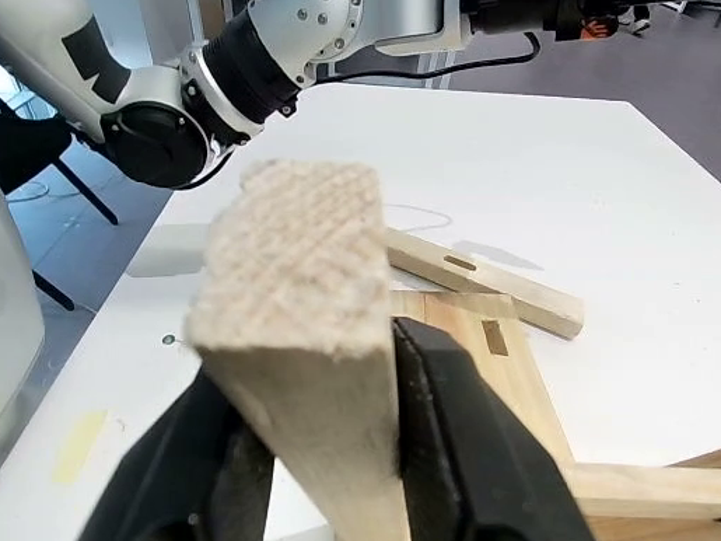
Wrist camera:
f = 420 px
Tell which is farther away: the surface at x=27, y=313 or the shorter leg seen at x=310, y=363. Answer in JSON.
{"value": "surface at x=27, y=313"}
